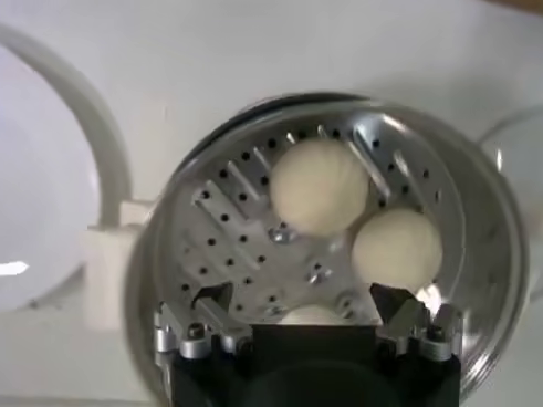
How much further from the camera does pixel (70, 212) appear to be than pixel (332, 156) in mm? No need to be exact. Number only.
161

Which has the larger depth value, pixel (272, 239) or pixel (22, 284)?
pixel (22, 284)

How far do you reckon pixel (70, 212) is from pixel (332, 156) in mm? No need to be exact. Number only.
322

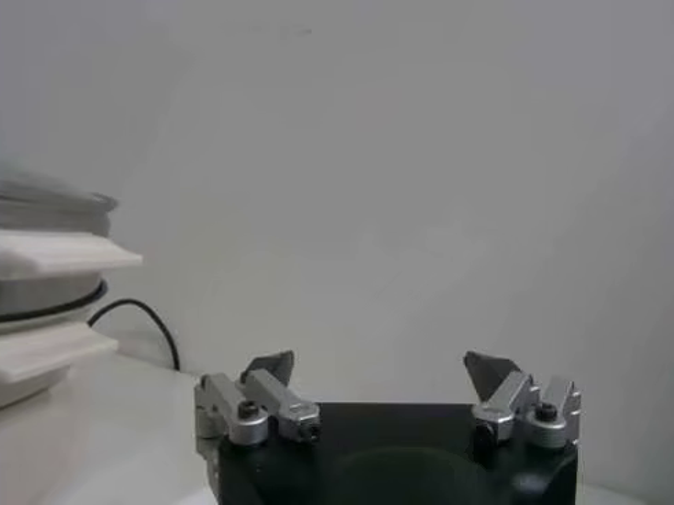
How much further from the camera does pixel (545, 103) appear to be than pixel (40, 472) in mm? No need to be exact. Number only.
177

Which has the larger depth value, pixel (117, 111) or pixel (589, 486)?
pixel (117, 111)

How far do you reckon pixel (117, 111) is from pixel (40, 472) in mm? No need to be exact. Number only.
482

